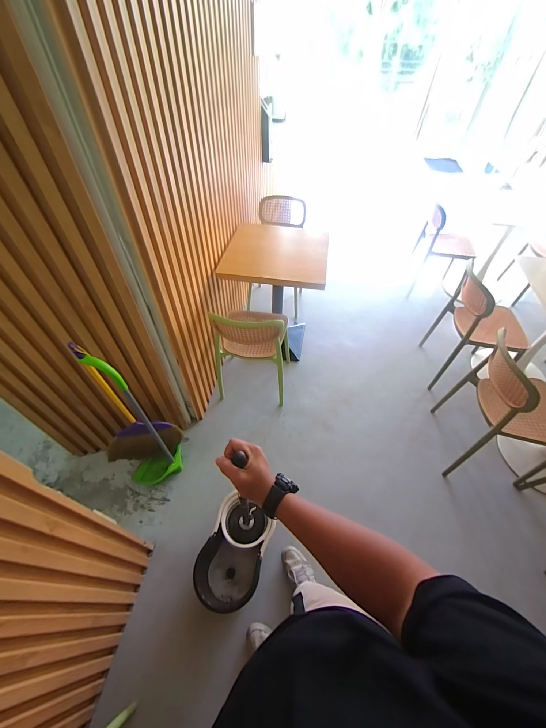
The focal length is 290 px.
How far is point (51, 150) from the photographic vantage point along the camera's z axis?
67.8 cm

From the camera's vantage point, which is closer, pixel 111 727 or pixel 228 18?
pixel 111 727

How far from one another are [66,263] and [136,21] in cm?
65.5

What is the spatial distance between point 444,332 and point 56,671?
8.043 ft

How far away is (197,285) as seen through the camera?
4.612 feet

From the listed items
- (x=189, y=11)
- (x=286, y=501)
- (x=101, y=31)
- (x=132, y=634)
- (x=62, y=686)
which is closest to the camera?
(x=286, y=501)

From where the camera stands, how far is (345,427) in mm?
1751

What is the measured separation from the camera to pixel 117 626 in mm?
1089

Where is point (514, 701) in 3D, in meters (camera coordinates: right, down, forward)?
(0.150, 0.209, 0.180)

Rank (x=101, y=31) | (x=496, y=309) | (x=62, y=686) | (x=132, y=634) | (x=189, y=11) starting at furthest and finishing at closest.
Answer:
(x=496, y=309) → (x=132, y=634) → (x=189, y=11) → (x=62, y=686) → (x=101, y=31)

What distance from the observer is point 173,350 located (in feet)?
4.278

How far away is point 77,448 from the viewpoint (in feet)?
5.064

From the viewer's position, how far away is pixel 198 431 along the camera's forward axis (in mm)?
1710

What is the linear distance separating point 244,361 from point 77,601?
138.5cm

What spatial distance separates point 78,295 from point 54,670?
1077mm

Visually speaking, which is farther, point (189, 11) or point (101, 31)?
point (189, 11)

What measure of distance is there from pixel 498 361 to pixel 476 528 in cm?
84.7

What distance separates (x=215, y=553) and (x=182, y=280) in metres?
1.189

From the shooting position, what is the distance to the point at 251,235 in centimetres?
197.2

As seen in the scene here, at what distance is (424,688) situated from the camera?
220 millimetres

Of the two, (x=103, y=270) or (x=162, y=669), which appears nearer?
(x=103, y=270)

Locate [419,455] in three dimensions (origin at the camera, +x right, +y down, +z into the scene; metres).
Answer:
(0.838, 0.525, 1.661)

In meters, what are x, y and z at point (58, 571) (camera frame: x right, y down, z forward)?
(-0.560, 0.542, 0.760)
